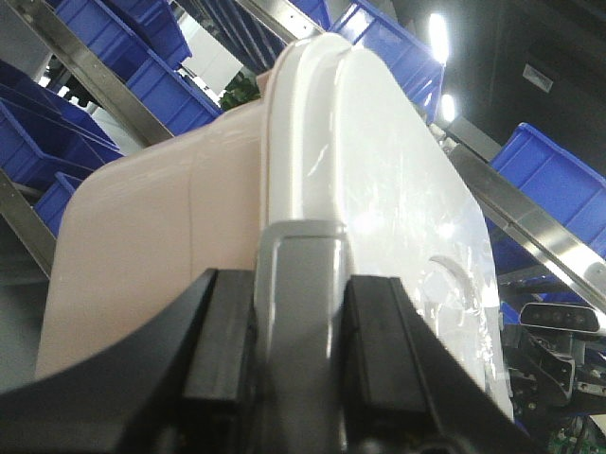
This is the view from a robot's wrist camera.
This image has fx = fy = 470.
sensor-to-flat white lid at pixel [380, 170] distance: 16.6 centimetres
dist the flat white lid at pixel [380, 170] to the grey latch at pixel [301, 266]: 7.0 centimetres
the white bin at pixel [142, 235] distance from viewpoint: 17.0 centimetres
the spot at pixel [195, 232] camera range: 15.2 centimetres
farther object (the grey latch at pixel [301, 266] | the spot at pixel [220, 136]): The spot at pixel [220, 136]
depth reading for the spot at pixel [353, 169]: 14.5 centimetres
